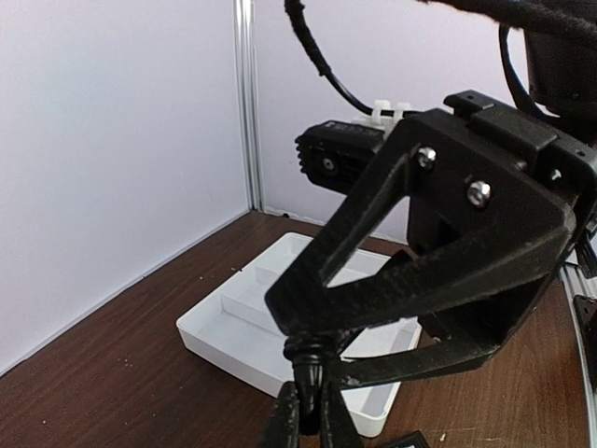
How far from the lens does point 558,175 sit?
74mm

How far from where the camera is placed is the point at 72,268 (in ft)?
1.35

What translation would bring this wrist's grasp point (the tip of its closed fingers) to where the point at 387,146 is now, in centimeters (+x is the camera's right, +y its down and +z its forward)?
(2.5, -8.0, 0.1)

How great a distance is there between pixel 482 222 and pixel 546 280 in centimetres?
3.3

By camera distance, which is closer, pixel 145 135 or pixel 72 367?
pixel 72 367

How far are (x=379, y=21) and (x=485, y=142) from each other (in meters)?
0.56

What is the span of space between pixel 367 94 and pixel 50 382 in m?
0.71

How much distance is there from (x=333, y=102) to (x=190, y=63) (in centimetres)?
30.5

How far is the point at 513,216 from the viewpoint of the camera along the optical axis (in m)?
0.07

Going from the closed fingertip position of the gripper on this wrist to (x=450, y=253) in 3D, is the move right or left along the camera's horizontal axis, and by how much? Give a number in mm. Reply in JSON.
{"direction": "right", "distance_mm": 33}

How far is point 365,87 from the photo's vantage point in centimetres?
56.4

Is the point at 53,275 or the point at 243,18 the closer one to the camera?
the point at 53,275

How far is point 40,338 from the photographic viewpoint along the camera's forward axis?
35.6 cm

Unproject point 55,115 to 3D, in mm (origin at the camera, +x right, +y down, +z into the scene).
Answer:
(-371, -174, 340)

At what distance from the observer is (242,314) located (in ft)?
1.39

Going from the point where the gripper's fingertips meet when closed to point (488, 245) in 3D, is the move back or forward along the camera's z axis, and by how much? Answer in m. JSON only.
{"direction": "back", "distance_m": 0.027}

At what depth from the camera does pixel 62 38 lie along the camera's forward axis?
30.9cm

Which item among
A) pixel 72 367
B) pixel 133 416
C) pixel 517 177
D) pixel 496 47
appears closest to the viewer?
pixel 517 177

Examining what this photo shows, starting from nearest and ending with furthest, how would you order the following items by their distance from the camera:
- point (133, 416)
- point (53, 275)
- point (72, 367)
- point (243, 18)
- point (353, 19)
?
point (133, 416) < point (72, 367) < point (53, 275) < point (353, 19) < point (243, 18)

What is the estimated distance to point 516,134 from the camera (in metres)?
0.08

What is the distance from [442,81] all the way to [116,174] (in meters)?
0.59

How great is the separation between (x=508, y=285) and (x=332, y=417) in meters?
0.06

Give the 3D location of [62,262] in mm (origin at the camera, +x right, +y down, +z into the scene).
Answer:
(-385, 47, 394)

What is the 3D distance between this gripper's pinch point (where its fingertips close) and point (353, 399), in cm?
24.8

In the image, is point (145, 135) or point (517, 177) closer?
point (517, 177)

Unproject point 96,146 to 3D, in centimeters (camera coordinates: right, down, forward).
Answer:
(-33.8, -14.0, 41.6)

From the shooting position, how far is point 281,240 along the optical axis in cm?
54.0
